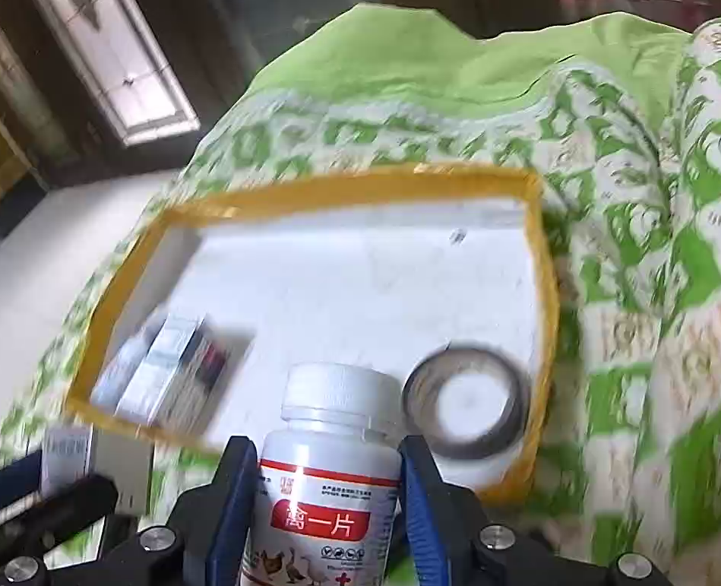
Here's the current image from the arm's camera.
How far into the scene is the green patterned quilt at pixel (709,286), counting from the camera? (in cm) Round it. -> 13
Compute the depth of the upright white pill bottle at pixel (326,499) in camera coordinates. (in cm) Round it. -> 10
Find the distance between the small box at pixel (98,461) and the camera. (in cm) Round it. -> 16
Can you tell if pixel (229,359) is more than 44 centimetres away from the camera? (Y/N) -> N
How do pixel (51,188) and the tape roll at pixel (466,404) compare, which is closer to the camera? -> tape roll at pixel (466,404)
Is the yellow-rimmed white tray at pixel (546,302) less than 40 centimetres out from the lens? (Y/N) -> Y
